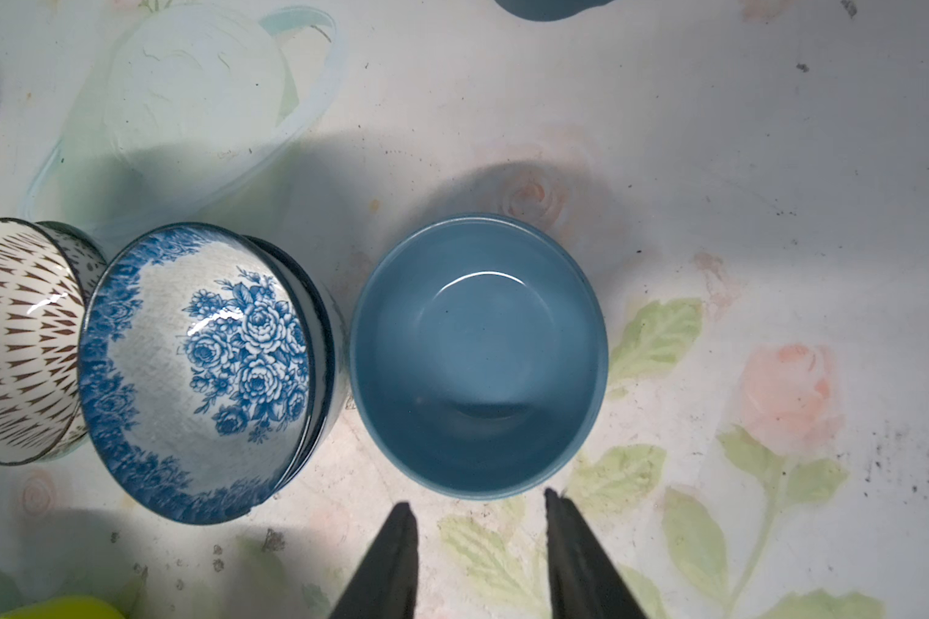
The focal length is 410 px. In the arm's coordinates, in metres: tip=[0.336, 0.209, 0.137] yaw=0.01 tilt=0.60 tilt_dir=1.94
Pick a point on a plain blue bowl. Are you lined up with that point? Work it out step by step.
Plain blue bowl: at (480, 356)
Where the gripper would land, going straight down: (524, 409)
Error right in the picture ≈ -0.024 m
Error up in the picture ≈ 0.023 m
Picture right, in the arm's axes = (cos(yaw), sin(yaw)) = (cos(0.01), sin(0.01)) = (1.000, 0.010)
Picture up, in the arm's axes = (-sin(yaw), cos(yaw)) = (-0.010, 1.000)
Move = error right * picture right + error up * picture up = -0.024 * (1.000, 0.010) + 0.023 * (-0.010, 1.000) = (-0.024, 0.023) m
Goal = tip + move = (0.336, 0.209) + (-0.024, 0.023) = (0.312, 0.232) m
Length of the move = sqrt((-0.024)^2 + 0.023^2) = 0.033 m
Lined up (within 0.02 m)? 0.033 >= 0.02, so no
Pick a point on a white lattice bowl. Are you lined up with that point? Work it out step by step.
White lattice bowl: at (8, 340)
Where the gripper would land, going straight down: (524, 409)
Error right in the picture ≈ -0.290 m
Error up in the picture ≈ 0.028 m
Picture right, in the arm's axes = (cos(yaw), sin(yaw)) = (cos(0.01), sin(0.01)) = (1.000, 0.010)
Picture up, in the arm's axes = (-sin(yaw), cos(yaw)) = (-0.010, 1.000)
Move = error right * picture right + error up * picture up = -0.290 * (1.000, 0.010) + 0.028 * (-0.010, 1.000) = (-0.290, 0.025) m
Goal = tip + move = (0.336, 0.209) + (-0.290, 0.025) = (0.046, 0.234) m
Length of the move = sqrt((-0.290)^2 + 0.025^2) = 0.291 m
Lined up (within 0.02 m)? 0.291 >= 0.02, so no
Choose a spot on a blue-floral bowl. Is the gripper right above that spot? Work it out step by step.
Blue-floral bowl: at (203, 369)
Where the gripper would land, going straight down: (524, 409)
Error right in the picture ≈ -0.164 m
Error up in the picture ≈ 0.016 m
Picture right, in the arm's axes = (cos(yaw), sin(yaw)) = (cos(0.01), sin(0.01)) = (1.000, 0.010)
Picture up, in the arm's axes = (-sin(yaw), cos(yaw)) = (-0.010, 1.000)
Move = error right * picture right + error up * picture up = -0.164 * (1.000, 0.010) + 0.016 * (-0.010, 1.000) = (-0.164, 0.014) m
Goal = tip + move = (0.336, 0.209) + (-0.164, 0.014) = (0.172, 0.223) m
Length of the move = sqrt((-0.164)^2 + 0.014^2) = 0.165 m
Lined up (within 0.02 m)? 0.165 >= 0.02, so no
